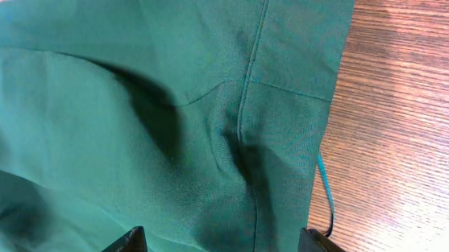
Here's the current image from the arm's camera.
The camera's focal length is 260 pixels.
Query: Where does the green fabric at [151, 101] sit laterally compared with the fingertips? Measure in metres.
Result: 0.061 metres left
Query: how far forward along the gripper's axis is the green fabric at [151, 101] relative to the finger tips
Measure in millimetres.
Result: 126 millimetres
